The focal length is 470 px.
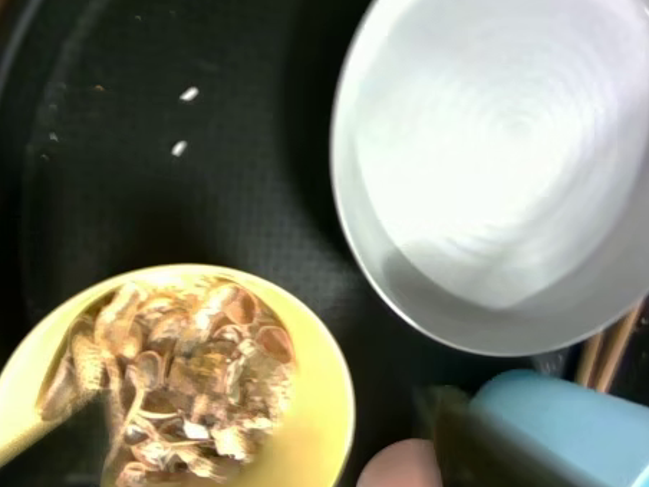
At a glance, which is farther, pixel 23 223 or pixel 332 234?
pixel 332 234

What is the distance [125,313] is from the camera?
16.9 cm

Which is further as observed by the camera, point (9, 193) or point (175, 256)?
point (175, 256)

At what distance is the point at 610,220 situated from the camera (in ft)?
0.81

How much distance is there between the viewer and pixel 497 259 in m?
0.23

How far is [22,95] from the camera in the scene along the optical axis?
0.492 ft

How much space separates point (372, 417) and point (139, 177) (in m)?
0.15

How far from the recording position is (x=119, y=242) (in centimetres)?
17.5

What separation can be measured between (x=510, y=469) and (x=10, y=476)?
0.219 ft

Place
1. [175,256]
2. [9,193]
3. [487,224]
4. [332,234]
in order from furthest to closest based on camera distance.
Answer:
[487,224], [332,234], [175,256], [9,193]

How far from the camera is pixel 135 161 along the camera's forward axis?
0.564ft

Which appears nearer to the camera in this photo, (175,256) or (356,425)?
(175,256)

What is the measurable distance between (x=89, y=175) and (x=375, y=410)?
6.56 inches

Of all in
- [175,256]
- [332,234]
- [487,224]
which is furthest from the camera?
[487,224]

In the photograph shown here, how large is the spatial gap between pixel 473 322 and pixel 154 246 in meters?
0.15

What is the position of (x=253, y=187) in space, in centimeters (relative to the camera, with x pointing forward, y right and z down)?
(18.9, -2.9, -2.3)

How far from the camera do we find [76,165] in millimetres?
165

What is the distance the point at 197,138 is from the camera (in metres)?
0.18

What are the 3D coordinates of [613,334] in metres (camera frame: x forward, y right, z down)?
(0.260, 0.151, 0.048)

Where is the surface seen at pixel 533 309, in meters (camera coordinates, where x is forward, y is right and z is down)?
(0.238, 0.101, 0.032)

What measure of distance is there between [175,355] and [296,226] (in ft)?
0.24

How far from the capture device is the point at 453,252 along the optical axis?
0.732ft
